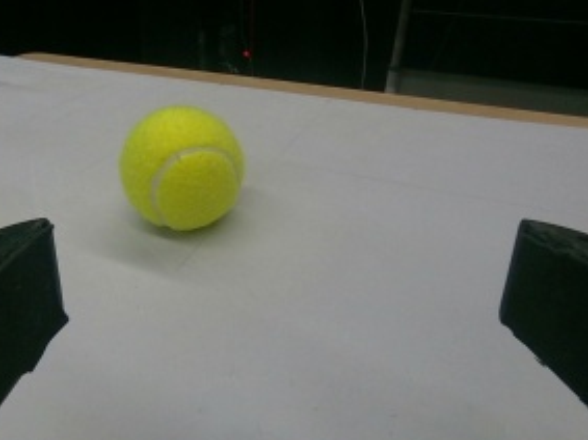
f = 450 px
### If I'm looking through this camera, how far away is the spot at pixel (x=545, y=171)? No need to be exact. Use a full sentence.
From the lens, the spot at pixel (x=545, y=171) is about 34 centimeters away.

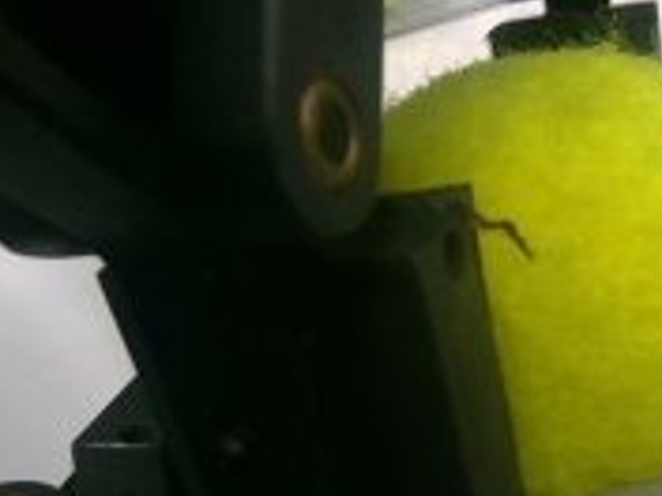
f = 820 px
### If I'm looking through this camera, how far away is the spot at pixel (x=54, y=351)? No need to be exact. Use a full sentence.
From the lens, the spot at pixel (x=54, y=351) is about 22 centimeters away.

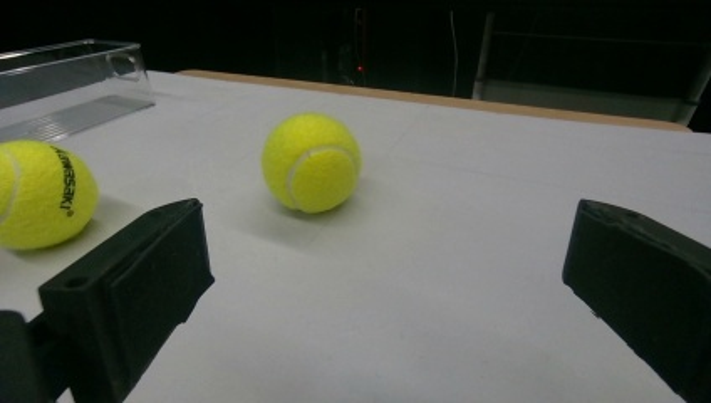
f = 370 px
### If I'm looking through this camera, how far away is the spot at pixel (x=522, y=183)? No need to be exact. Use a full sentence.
From the lens, the spot at pixel (x=522, y=183) is about 29 centimeters away.

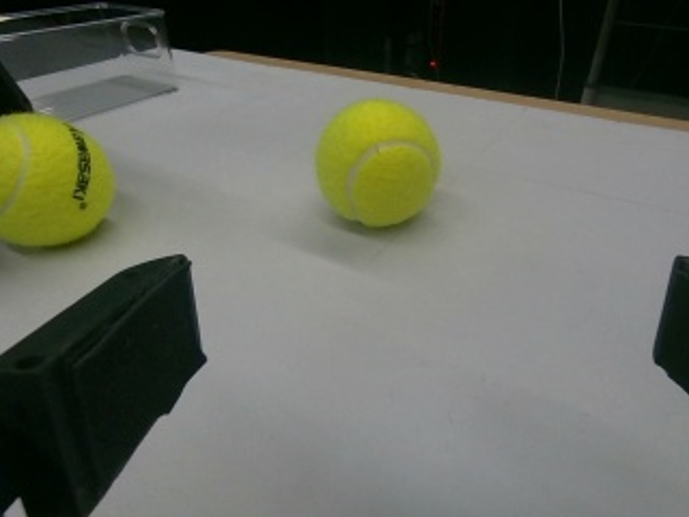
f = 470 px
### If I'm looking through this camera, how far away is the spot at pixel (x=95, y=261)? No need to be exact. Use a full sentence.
From the lens, the spot at pixel (x=95, y=261) is about 25 centimeters away.

